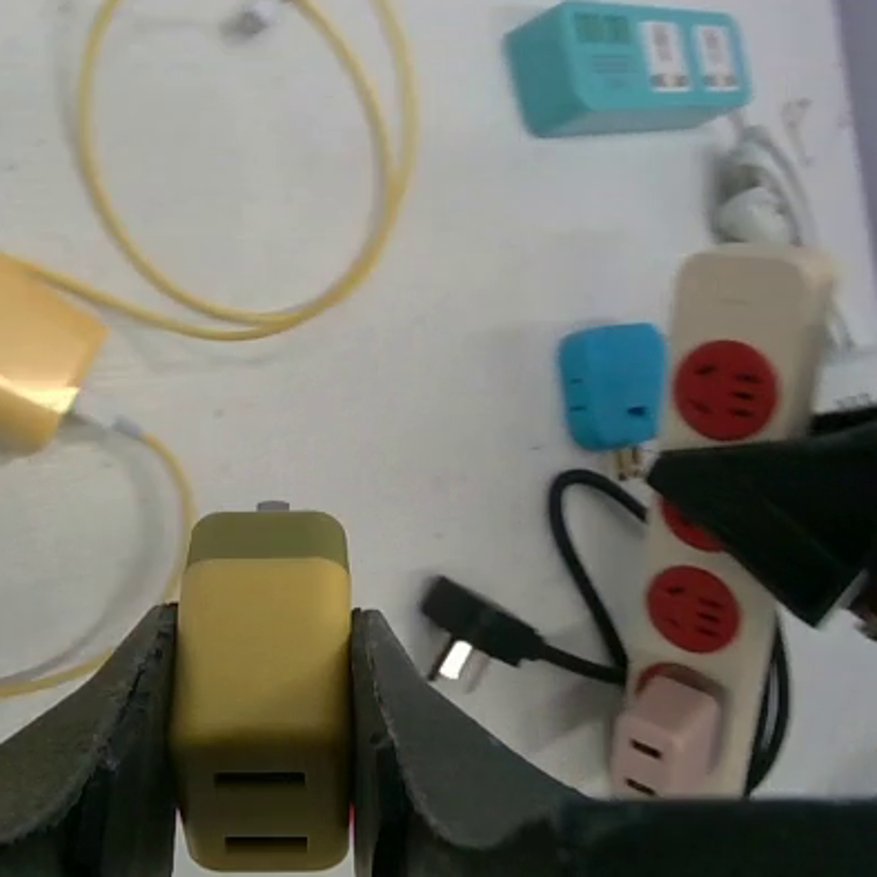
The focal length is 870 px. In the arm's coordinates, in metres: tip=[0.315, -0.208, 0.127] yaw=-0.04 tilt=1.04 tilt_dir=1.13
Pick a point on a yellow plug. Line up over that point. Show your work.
Yellow plug: pixel (261, 624)
Where the gripper would land: (44, 585)
Gap right in the picture ≈ -0.015 m (measured parallel to the ground, though from here the point appears right of the landing spot)
Gap up in the picture ≈ 0.001 m
Picture right, in the arm's axes = (cos(yaw), sin(yaw)) = (cos(-0.04), sin(-0.04)) = (0.999, -0.040)
Picture up, in the arm's axes = (-sin(yaw), cos(yaw)) = (0.040, 0.999)
Move = gap right · picture right + gap up · picture up = -0.015 · (0.999, -0.040) + 0.001 · (0.040, 0.999) = (-0.015, 0.002) m
New position = tip + move = (0.315, -0.208) + (-0.015, 0.002) = (0.300, -0.206) m
Distance to move = √((-0.015)² + 0.002²) = 0.015 m
Already lined up (within 0.02 m)? 0.015 < 0.02, so yes
